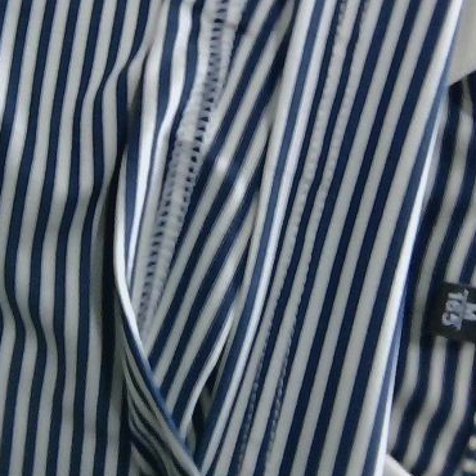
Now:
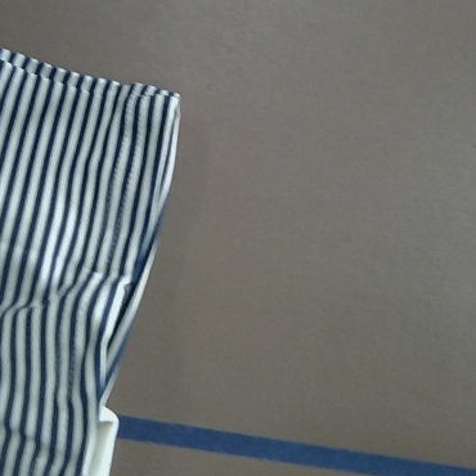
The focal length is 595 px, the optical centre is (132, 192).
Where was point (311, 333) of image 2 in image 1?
out of view
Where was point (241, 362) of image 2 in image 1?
out of view
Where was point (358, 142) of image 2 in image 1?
out of view
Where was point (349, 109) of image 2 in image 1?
out of view
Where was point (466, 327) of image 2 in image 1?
out of view
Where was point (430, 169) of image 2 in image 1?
out of view
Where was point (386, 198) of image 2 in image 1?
out of view
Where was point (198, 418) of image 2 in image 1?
out of view
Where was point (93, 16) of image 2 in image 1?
out of view
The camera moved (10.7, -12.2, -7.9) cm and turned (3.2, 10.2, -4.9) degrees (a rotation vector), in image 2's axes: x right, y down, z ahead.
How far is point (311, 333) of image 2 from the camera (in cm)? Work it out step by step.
Match in image 1: out of view, so can't triangulate
Depth by eye: about 27.9 cm
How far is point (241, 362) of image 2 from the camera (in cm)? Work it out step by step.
Match in image 1: out of view, so can't triangulate
Depth by eye: about 27.0 cm
